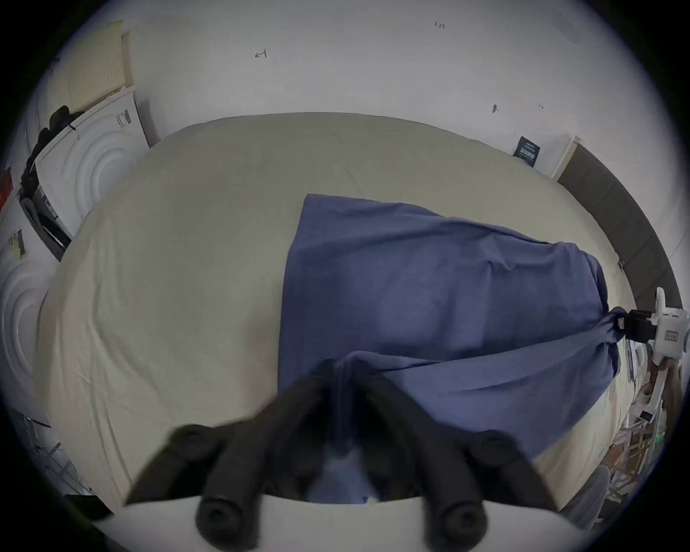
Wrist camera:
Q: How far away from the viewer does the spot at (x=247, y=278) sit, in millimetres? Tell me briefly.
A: The depth of the spot at (x=247, y=278) is 186 mm.
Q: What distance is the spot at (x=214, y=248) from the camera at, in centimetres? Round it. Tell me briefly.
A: The camera is separated from the spot at (x=214, y=248) by 20 cm.
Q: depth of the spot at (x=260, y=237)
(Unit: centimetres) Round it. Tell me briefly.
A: The distance between the lens and the spot at (x=260, y=237) is 22 cm.
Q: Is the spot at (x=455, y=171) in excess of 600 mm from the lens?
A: nope
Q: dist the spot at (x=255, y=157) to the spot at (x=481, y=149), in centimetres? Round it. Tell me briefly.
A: The spot at (x=481, y=149) lies at a distance from the spot at (x=255, y=157) of about 75 cm.
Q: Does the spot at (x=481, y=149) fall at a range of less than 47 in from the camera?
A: yep
